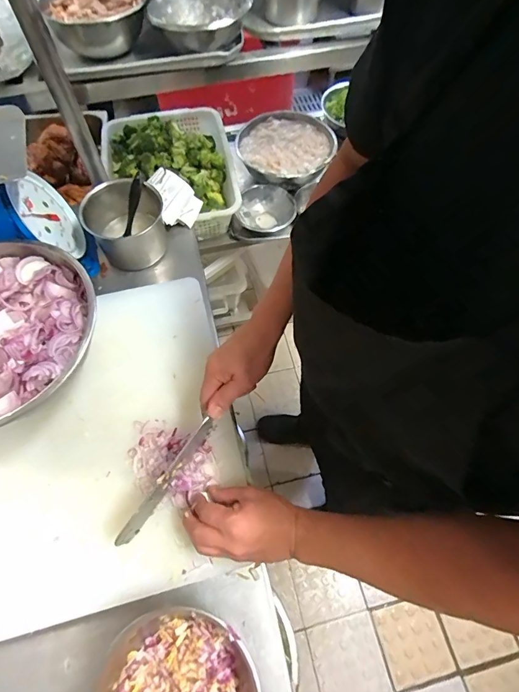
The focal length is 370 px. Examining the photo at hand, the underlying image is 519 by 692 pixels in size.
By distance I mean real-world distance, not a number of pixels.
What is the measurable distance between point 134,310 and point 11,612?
1.374 feet

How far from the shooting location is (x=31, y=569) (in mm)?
457

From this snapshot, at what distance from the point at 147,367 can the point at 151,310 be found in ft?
0.338

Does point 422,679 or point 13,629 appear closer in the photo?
point 13,629

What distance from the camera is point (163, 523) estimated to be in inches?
18.86

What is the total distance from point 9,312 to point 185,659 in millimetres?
497

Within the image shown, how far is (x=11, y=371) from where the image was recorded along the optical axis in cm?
45.1

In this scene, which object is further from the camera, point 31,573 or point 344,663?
point 344,663

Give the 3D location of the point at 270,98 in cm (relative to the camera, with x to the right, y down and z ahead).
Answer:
(5.3, -118.2, 172.6)

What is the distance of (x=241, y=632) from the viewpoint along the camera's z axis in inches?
17.76

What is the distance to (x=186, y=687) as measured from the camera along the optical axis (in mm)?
398

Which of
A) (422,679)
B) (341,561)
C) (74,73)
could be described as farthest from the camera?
(422,679)

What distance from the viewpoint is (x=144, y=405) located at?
0.548 m

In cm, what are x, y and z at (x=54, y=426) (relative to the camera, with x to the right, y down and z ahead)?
(-29.8, 11.6, 53.4)

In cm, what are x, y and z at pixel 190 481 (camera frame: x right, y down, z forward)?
(-9.3, 17.8, 49.6)

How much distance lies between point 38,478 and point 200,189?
2.641 ft

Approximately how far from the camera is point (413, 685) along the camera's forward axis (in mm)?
1066

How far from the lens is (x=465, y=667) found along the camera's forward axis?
3.528ft

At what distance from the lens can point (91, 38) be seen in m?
0.558

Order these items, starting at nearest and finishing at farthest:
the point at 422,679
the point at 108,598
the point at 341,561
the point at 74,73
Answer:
the point at 341,561, the point at 108,598, the point at 74,73, the point at 422,679

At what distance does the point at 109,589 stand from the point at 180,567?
0.087 metres

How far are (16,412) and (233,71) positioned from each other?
64.1 cm

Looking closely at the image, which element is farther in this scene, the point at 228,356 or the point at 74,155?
the point at 74,155
